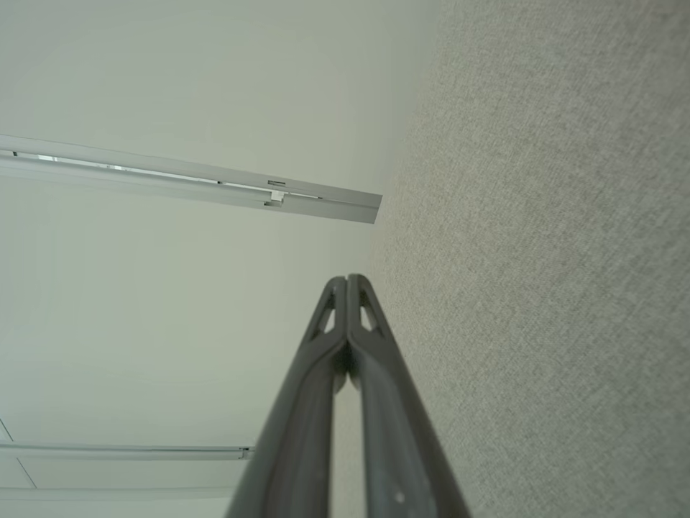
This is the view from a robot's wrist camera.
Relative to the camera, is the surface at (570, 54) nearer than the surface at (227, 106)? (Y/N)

Y.

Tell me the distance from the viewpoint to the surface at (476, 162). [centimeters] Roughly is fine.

23 cm.

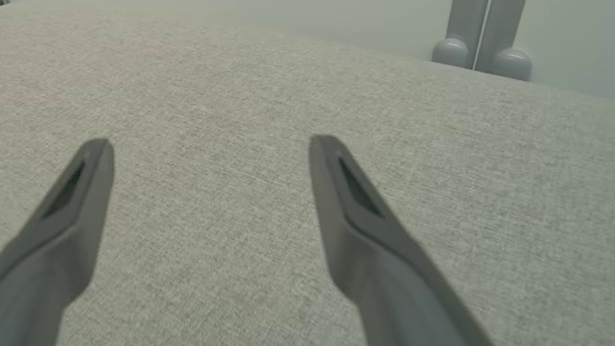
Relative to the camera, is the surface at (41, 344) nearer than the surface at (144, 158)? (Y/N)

Y.

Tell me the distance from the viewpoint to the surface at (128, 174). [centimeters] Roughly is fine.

23 cm.

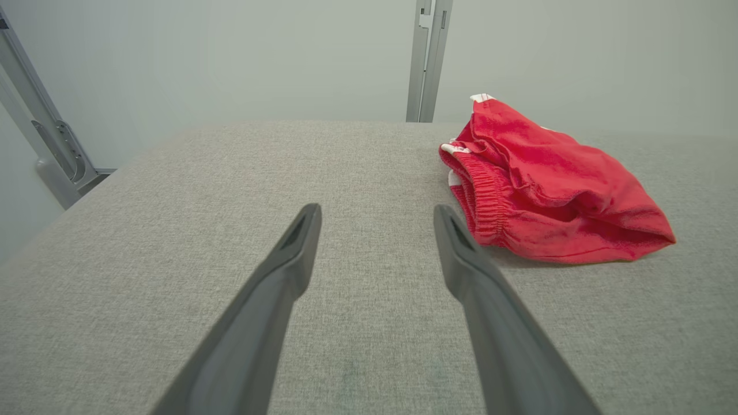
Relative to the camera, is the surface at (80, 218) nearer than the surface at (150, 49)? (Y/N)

Y.

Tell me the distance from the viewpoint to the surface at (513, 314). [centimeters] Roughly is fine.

6 cm.

